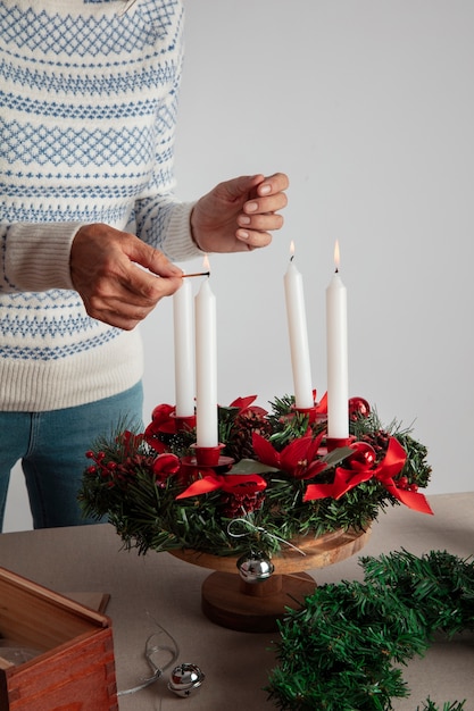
Prompt: What distance separates the lit candle at x=338, y=356 from the camera? Give it in m. Just the number.
Response: 1.36

Prompt: What distance separates pixel x=201, y=462 from the camera? Give it in m. Just the number.
Response: 1.35

Prompt: What distance separates the wooden cake stand at x=275, y=588 from the camera? Give it in m. Just the number.
Response: 1.41

Prompt: What distance separates the red ribbon at x=368, y=474 from the camera? Give it in m. Just the number.
Response: 1.31

